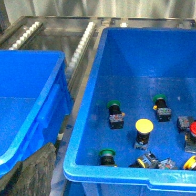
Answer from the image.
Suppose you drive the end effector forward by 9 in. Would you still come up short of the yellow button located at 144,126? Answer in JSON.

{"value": true}

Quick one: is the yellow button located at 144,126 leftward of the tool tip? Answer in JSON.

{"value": false}

